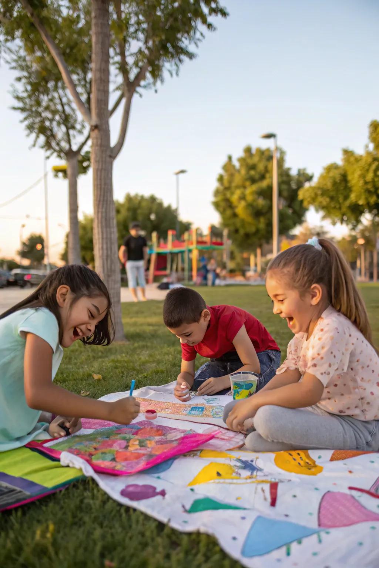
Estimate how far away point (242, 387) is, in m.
2.779
